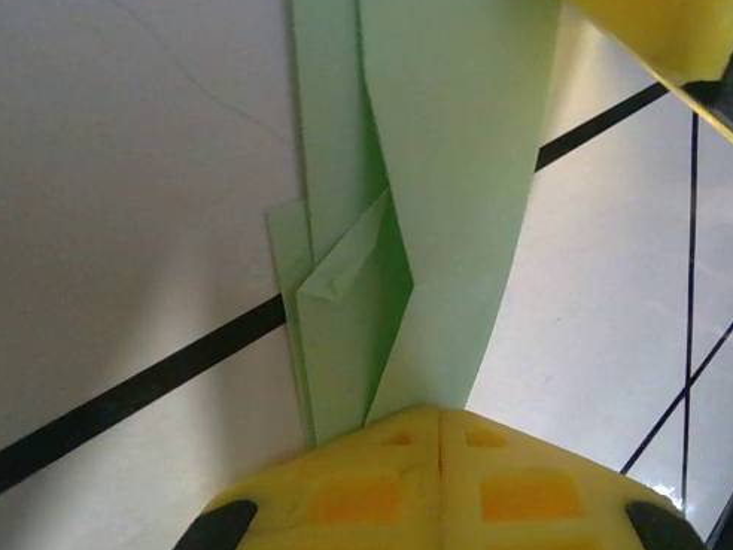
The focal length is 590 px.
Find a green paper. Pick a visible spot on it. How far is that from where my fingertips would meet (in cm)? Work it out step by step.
Where the fingertips would meet: pixel (432, 438), depth ≈ 9.4 cm
Green paper: pixel (352, 303), depth ≈ 8.0 cm
Forward = object depth - fingertip depth = 8.0 - 9.4 = -1.4 cm
Right of the fingertips ≈ -1.1 cm
Down from the fingertips ≈ -2.4 cm
Distance = √(forward² + right² + down²) = √((-1.4)² + (-1.1)² + (-2.4)²) = 3.0 cm
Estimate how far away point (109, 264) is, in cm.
5.7
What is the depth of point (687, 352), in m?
0.180
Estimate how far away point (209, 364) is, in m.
0.067
